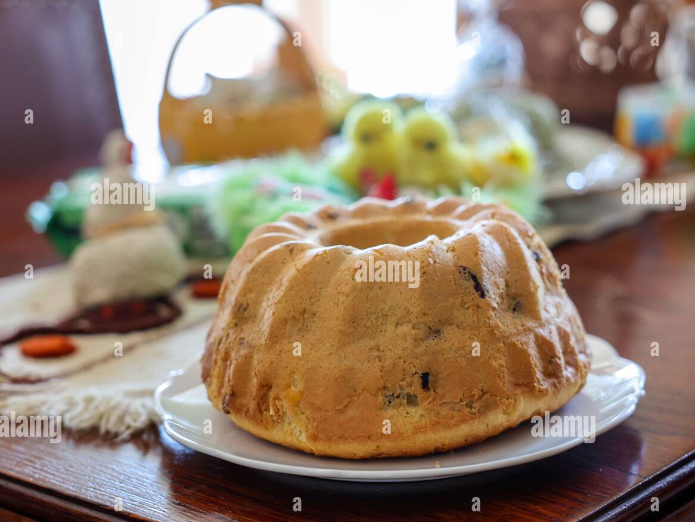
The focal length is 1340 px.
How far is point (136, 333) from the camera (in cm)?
96.9
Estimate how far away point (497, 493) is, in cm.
68.5
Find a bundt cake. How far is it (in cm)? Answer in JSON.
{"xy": [391, 328], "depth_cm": 69.0}
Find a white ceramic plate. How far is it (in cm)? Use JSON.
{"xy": [485, 455], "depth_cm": 68.3}
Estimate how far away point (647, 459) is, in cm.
71.8
